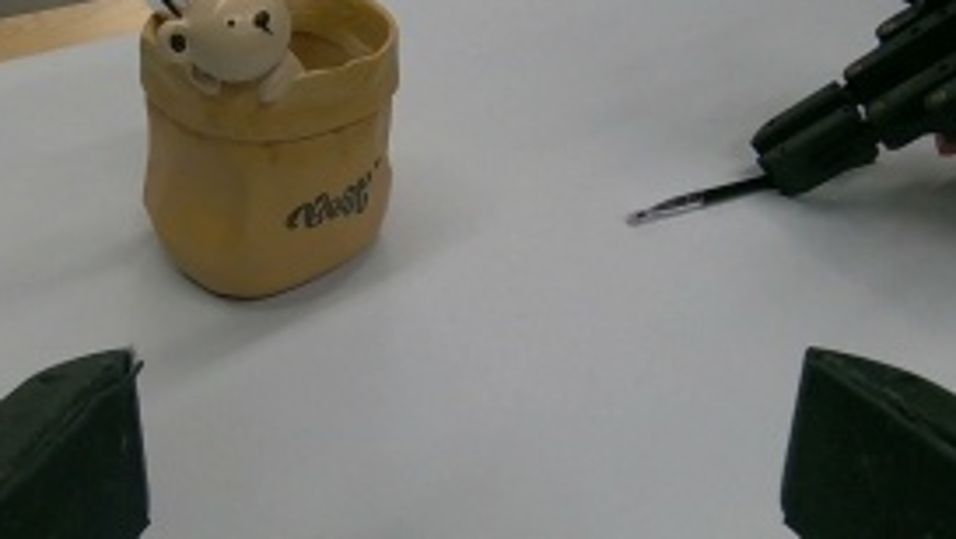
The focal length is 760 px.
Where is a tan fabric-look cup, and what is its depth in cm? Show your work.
Position in the image: (267, 173)
Edge pixels: (152, 138), (386, 138)
Span in pixels = 386 - 152 = 234 px
True span ≈ 7.3 cm
Distance = focal length × true span / span in pixels = 760 × 7.3 / 234 = 23.7 cm
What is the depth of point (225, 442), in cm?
21.5
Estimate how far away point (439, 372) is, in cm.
24.1
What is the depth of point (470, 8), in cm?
44.6
